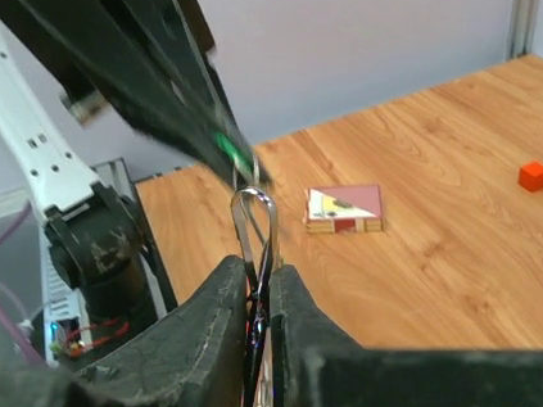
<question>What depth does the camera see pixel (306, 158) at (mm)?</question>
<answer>789 mm</answer>
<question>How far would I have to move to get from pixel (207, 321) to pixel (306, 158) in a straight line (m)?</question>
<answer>0.699 m</answer>
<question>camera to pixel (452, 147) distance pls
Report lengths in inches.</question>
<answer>30.0 in</answer>
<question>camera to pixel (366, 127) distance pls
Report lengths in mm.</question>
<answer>833 mm</answer>
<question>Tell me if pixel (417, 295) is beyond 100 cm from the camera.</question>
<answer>no</answer>
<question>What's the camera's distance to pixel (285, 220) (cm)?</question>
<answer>68.9 cm</answer>
